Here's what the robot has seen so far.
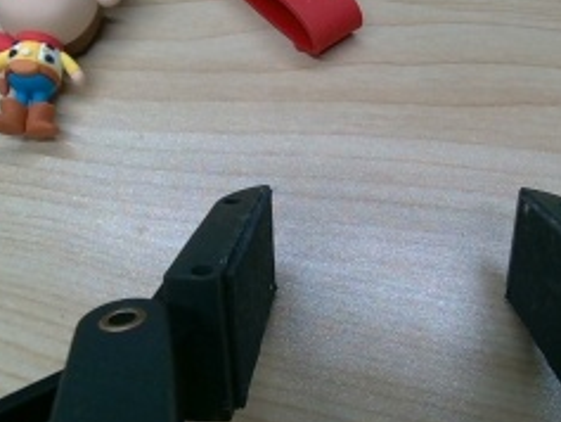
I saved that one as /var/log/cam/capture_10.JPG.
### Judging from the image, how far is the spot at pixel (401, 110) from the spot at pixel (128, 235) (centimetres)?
7.2

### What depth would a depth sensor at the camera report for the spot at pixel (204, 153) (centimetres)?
12.9

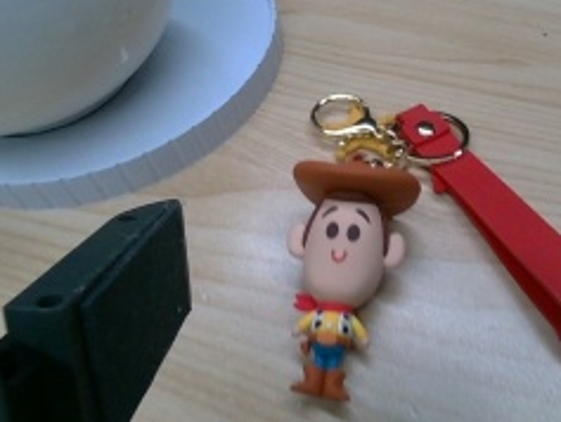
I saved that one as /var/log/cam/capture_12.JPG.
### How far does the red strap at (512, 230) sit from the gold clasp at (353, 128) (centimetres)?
7.5

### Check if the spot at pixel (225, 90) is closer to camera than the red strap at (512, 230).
no

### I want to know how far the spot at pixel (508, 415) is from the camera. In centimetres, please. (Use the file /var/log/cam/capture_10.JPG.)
9.1

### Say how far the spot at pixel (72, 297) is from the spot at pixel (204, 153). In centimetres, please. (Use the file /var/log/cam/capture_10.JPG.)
4.3

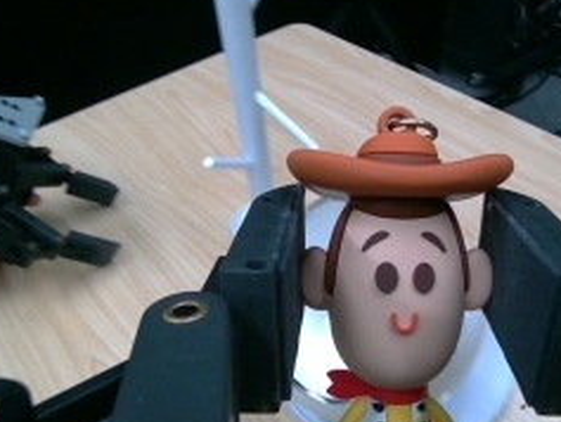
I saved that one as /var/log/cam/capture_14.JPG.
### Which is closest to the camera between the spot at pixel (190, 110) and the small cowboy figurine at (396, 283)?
small cowboy figurine at (396, 283)

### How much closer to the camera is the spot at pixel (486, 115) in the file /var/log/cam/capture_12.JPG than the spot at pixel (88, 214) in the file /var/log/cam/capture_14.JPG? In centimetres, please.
29.5

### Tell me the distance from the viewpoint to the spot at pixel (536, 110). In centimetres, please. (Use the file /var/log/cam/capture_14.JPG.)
154.9

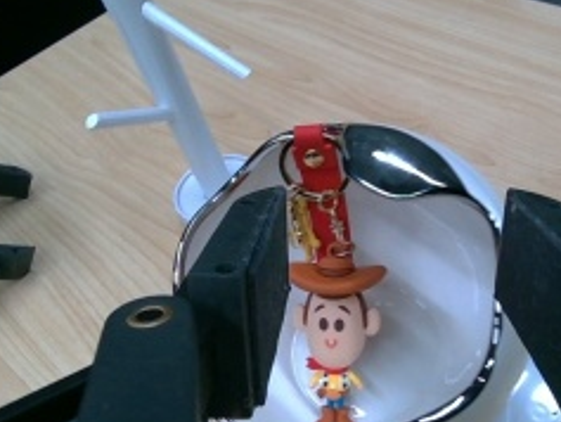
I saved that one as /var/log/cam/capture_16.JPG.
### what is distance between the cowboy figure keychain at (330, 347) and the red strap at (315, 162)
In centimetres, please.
7.3

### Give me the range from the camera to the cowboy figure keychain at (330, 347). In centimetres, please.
20.1

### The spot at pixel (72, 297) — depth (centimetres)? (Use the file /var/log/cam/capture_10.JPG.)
11.4

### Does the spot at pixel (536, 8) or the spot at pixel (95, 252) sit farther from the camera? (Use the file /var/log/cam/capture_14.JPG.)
spot at pixel (536, 8)

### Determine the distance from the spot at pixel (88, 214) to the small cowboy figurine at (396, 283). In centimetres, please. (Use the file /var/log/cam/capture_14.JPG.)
44.6

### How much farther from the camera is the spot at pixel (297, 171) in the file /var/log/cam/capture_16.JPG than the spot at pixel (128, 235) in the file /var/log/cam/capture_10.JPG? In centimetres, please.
9.4

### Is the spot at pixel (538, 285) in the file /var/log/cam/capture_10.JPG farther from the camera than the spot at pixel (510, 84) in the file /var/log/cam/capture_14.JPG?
no

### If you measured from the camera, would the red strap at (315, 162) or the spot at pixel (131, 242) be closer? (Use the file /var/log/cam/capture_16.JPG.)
red strap at (315, 162)

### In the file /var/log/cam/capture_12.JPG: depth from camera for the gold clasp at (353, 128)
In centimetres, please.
20.0

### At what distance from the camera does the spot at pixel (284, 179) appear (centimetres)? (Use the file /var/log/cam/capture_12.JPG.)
19.5

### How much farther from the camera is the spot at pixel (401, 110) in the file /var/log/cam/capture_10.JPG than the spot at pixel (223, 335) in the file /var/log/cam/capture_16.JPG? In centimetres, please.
5.2

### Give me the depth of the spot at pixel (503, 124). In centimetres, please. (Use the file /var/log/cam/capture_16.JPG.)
32.2

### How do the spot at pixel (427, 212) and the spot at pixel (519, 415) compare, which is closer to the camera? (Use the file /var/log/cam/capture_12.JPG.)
spot at pixel (519, 415)

